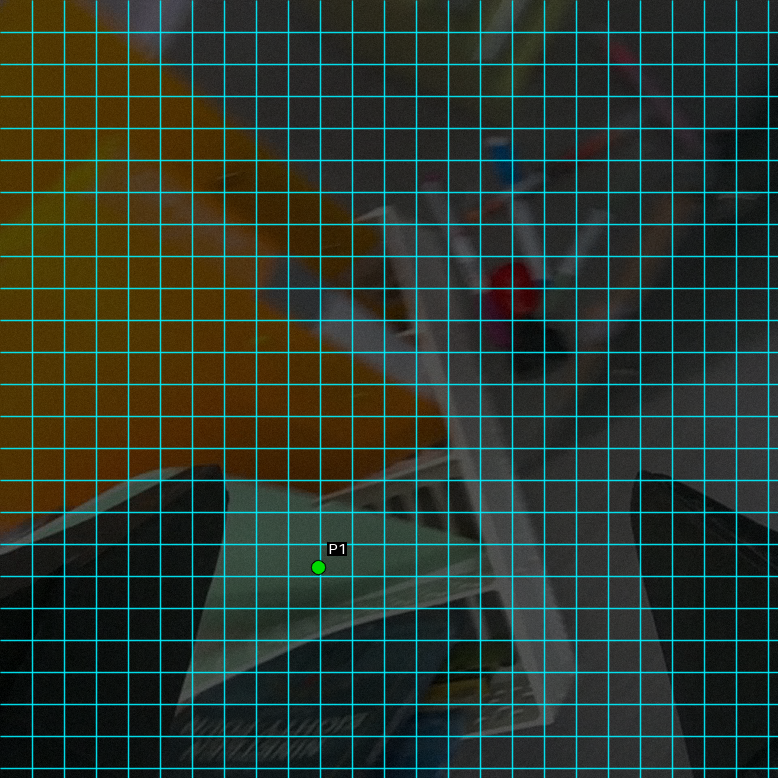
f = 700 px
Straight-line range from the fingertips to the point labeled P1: 26.3 centimetres.
